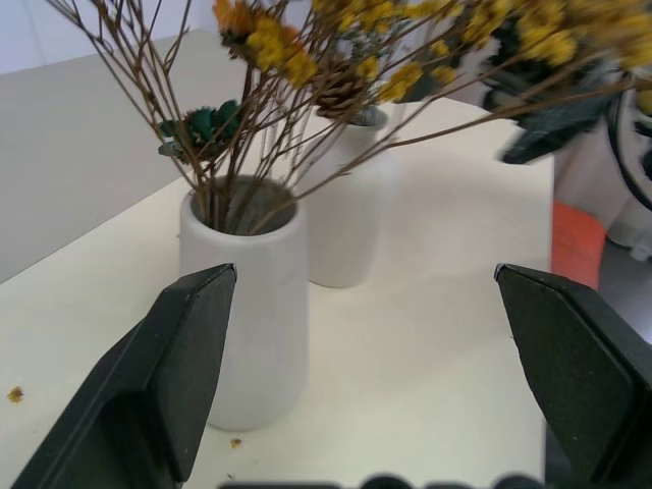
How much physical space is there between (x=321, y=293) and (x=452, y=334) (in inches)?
4.29

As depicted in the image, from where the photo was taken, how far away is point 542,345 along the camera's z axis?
83 mm

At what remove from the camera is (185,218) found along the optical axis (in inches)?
6.74

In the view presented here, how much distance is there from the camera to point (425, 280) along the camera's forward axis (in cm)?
36.0

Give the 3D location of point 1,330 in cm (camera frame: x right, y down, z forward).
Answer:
(-22.0, 5.7, 26.9)

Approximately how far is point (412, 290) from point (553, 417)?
27.1 centimetres

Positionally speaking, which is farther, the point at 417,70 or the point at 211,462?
the point at 211,462

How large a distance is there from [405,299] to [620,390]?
28.0 cm

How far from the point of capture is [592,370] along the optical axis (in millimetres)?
68

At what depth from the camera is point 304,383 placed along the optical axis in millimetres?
264

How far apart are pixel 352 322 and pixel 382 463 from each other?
0.106m

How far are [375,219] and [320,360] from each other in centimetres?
11.1

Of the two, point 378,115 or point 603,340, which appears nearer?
point 603,340

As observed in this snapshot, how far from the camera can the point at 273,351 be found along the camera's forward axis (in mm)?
206

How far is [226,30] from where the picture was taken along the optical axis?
13.2 cm

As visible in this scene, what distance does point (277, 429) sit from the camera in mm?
243

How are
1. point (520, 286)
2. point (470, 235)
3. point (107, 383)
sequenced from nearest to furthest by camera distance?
point (107, 383)
point (520, 286)
point (470, 235)

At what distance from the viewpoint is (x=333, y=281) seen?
13.07 inches

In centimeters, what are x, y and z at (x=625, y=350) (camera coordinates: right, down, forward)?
(4.8, 1.7, 6.3)

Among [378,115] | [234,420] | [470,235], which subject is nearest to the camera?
[234,420]

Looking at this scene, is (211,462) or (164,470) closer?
(164,470)

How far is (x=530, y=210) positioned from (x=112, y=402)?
1.624 feet

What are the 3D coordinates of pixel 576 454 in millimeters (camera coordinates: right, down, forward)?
(45, 38, 72)
